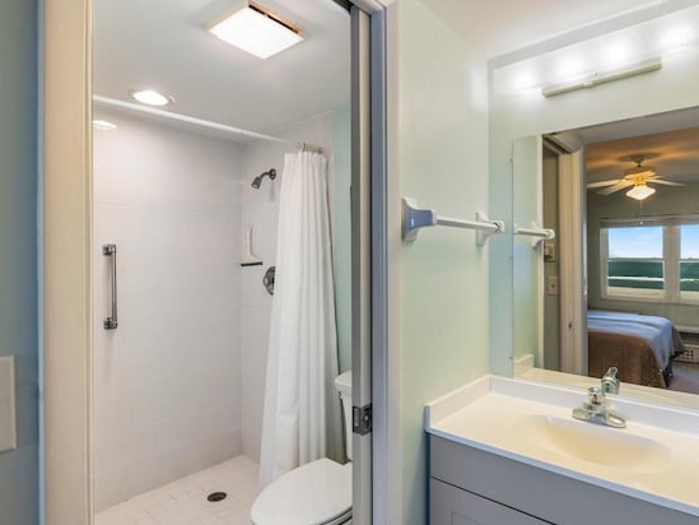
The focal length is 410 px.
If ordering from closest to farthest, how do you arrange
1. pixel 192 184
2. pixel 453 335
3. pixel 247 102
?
pixel 453 335 → pixel 247 102 → pixel 192 184

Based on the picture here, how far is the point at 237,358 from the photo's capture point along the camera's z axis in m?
2.83

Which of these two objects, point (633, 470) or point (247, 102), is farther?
point (247, 102)

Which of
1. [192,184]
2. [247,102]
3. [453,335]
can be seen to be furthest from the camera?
[192,184]

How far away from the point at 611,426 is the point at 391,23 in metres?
1.46

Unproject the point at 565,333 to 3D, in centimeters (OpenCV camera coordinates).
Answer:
(87, 28, 162)

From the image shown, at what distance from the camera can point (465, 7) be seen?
1354 millimetres

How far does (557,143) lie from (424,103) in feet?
2.09

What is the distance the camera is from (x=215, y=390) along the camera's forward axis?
8.97ft

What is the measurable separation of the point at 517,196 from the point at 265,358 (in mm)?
1823

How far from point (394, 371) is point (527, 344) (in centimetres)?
75

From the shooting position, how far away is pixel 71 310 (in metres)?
0.61

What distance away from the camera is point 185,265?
103 inches

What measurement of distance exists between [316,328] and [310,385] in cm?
30

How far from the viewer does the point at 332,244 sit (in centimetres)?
229

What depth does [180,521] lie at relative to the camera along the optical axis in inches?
85.8

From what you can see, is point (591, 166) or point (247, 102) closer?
point (591, 166)

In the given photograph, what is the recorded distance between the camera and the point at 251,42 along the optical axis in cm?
154

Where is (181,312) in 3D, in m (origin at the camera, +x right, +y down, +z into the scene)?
(-1.04, 0.31, 2.59)

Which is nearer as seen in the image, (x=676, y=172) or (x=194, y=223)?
(x=676, y=172)

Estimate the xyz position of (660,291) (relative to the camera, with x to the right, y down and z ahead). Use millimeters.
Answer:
(1095, 101, 1409)

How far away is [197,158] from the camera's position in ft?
8.72

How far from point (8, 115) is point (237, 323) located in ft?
7.77
